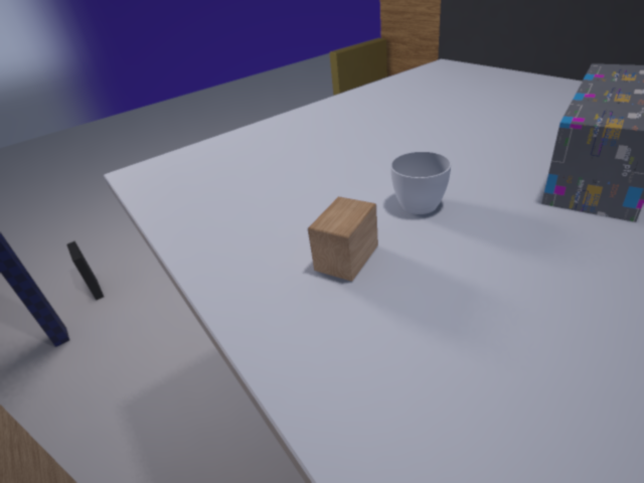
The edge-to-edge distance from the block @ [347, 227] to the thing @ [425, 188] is 6.5 cm.
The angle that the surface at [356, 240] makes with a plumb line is 0°.
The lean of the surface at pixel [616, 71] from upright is 90°.
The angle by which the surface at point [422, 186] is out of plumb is 4°.
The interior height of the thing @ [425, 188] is 5.6 cm.
